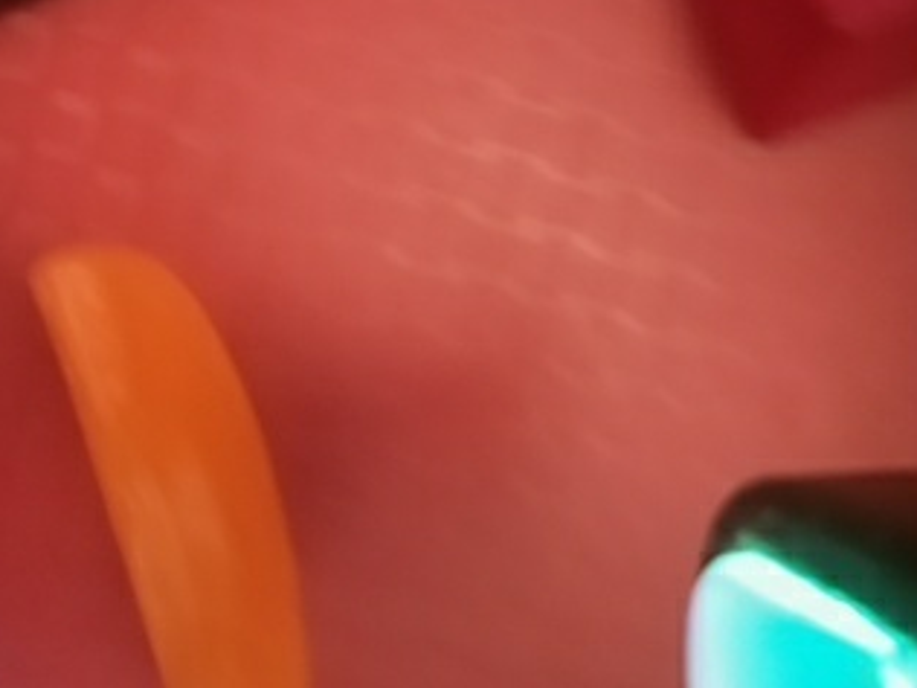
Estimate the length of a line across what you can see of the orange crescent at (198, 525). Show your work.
Physical size ≈ 1.9 cm
Edges: (121, 551), (283, 497)
Apparent size = √((283 - 121)² + (551 - 497)²) = 171 px
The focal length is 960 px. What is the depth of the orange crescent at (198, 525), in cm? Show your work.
Depth = focal length × physical size / apparent size = 960 × 1.9 / 171 = 10.7 cm
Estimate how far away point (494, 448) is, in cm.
12.8
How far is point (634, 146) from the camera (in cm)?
13.1
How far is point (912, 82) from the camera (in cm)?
13.2
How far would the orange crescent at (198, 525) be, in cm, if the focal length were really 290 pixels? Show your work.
Depth = focal length × physical size / apparent size = 290 × 1.9 / 171 = 3.2 cm
